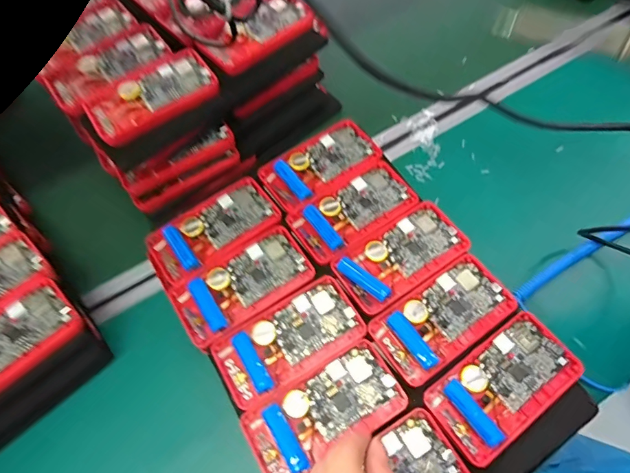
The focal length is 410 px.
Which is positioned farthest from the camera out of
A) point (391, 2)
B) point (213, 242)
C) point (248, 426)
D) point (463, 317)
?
point (391, 2)

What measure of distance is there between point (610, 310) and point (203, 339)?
1.514ft

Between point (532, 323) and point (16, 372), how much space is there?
41.8cm

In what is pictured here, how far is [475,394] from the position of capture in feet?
1.043

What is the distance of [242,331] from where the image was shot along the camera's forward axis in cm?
34.6

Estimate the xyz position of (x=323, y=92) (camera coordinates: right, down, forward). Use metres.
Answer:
(0.011, -0.175, 0.499)

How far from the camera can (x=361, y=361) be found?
33.3cm

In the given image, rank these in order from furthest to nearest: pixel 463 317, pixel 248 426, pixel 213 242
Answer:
pixel 213 242 > pixel 463 317 > pixel 248 426

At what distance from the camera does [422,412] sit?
0.312 m

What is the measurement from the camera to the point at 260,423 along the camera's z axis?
0.318 metres

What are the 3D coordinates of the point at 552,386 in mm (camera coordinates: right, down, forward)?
(188, 118, 323)

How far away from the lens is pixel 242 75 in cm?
42.2

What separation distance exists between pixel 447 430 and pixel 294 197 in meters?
0.241

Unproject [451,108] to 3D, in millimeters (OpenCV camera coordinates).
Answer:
(165, -154, 493)

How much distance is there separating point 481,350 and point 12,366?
14.73 inches

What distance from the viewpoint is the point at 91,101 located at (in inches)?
15.39

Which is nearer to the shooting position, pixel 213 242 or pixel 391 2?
pixel 213 242

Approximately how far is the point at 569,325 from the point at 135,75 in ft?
1.862

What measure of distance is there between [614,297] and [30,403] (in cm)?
61.1

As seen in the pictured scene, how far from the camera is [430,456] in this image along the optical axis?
30.2 centimetres

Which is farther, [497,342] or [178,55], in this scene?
[178,55]

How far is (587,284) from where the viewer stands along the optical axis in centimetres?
48.6

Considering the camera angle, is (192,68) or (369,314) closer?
(369,314)
